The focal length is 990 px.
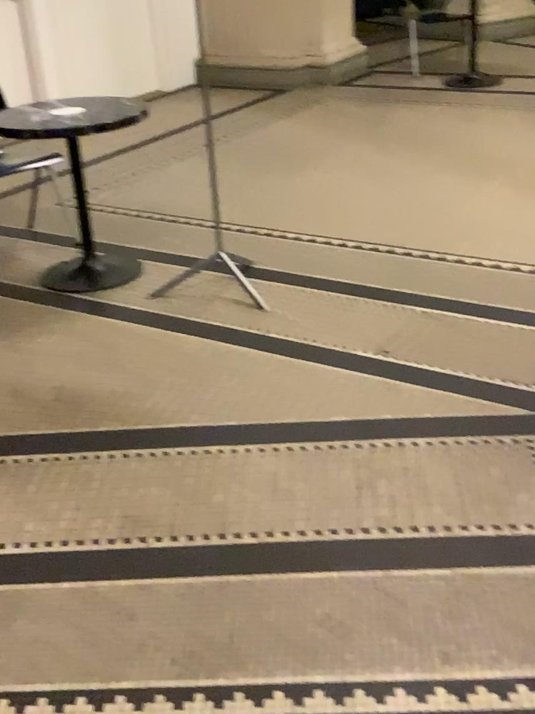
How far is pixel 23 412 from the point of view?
3.24 m

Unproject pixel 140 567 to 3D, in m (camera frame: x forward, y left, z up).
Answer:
(2.48, 0.31, -0.51)

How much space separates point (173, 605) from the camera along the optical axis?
7.69ft

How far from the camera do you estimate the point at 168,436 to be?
3050 millimetres

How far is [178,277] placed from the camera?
420 centimetres

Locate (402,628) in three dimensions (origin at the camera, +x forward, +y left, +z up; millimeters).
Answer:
(2219, -292, -584)

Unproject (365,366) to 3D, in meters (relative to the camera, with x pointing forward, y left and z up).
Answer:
(3.36, -0.33, -0.03)

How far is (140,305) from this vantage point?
3955mm

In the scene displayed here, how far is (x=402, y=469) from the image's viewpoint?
2797 mm

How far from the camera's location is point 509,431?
290 cm

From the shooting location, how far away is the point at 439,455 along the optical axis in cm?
284

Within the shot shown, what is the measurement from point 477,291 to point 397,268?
42 cm

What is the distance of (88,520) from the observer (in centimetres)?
269

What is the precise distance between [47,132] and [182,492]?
6.16 feet
